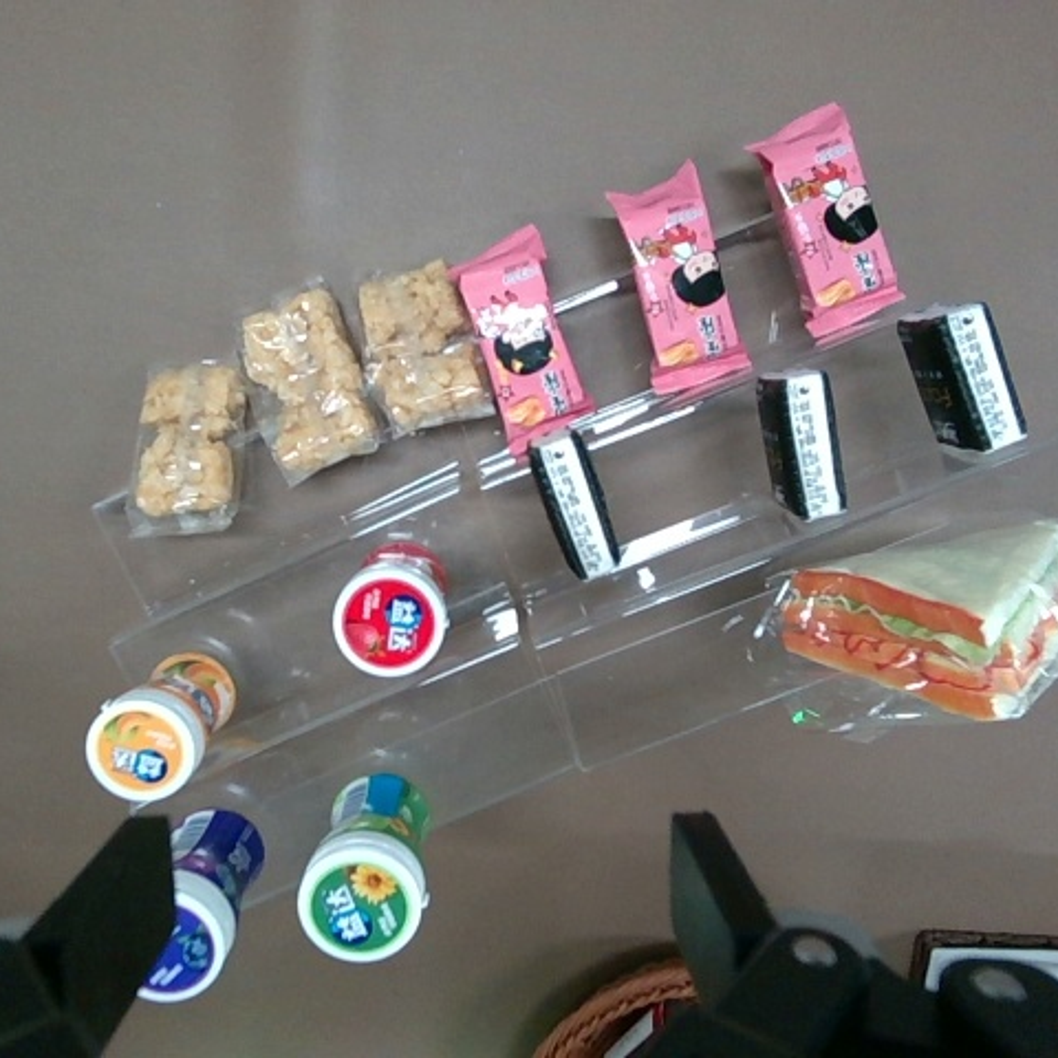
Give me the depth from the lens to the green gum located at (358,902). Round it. 15 in
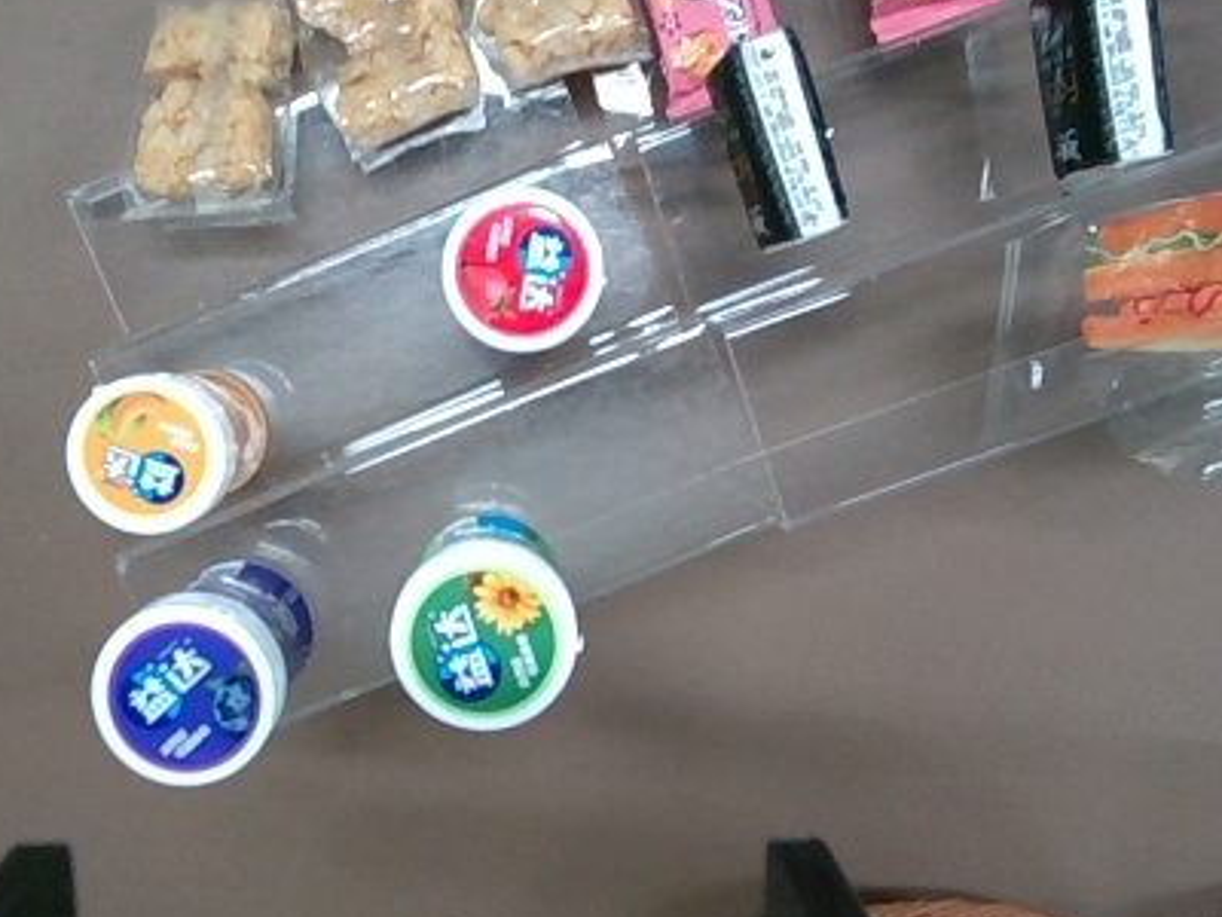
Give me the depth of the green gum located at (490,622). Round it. 13 in
